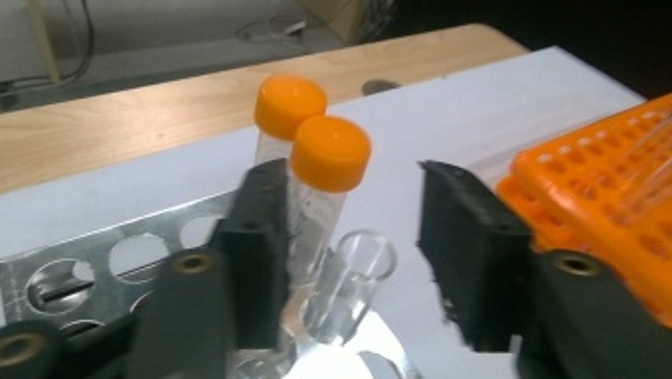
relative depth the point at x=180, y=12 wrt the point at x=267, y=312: 1719 millimeters.
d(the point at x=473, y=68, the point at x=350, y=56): 141 millimeters.
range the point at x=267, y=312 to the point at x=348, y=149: 49 millimeters.
